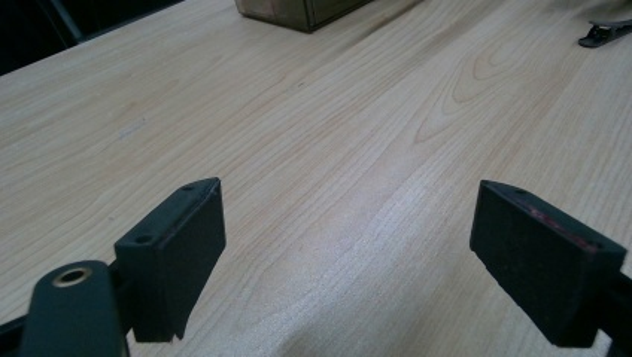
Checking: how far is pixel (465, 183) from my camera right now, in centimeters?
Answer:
15.5 cm
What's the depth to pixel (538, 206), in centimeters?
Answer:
7.5 cm
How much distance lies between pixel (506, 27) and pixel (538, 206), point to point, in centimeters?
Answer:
24.3 cm
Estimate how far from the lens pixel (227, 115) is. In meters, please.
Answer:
0.236 m
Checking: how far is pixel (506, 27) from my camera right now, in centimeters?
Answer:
25.6 cm
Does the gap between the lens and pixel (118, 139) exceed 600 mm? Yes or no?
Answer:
No
